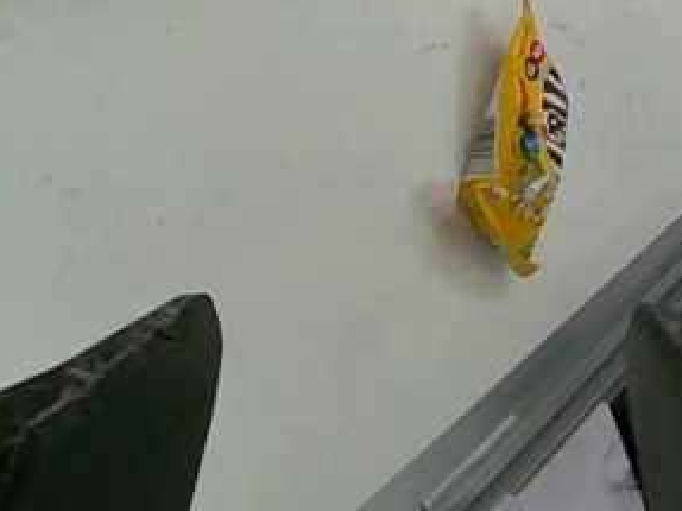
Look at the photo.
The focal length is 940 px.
At what distance from the camera does the surface at 597,362 appear, in mm? 497mm
Which one is less deep in the scene, the surface at 357,103 or the surface at 124,405? The surface at 124,405
Estimate, in the real 3D scene, the distance from the surface at 124,405 to the surface at 645,350. (in mm) 73mm
Which is closer to where the photo was taken from, the surface at 645,350 or the surface at 431,196? The surface at 645,350
How far away does the surface at 393,295 sit from the point where this was shot, in mm? 403mm
